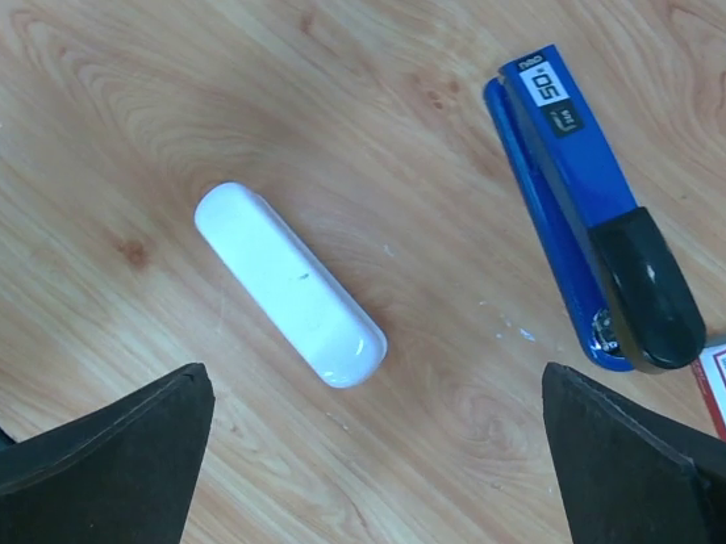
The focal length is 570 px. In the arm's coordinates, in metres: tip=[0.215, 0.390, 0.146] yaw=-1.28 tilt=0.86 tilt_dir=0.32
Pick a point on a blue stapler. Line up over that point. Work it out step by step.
Blue stapler: pixel (617, 272)
Spot straight below the gripper: (371, 351)
Gap right in the image ~ 0.097 m
Gap up in the image ~ 0.031 m
Image right, in the arm's axes = (cos(yaw), sin(yaw)) = (cos(-1.28), sin(-1.28)) = (0.287, -0.958)
Image up, in the arm's axes = (-sin(yaw), cos(yaw)) = (0.958, 0.287)
Move = gap right * image right + gap up * image up = 0.097 * (0.287, -0.958) + 0.031 * (0.958, 0.287) = (0.058, -0.084) m
Target = tip + move = (0.215, 0.390) + (0.058, -0.084) = (0.273, 0.306) m
Distance to move = sqrt(0.058**2 + (-0.084)**2) = 0.102 m
Already lined up (within 0.02 m)? 0.102 >= 0.02, so no
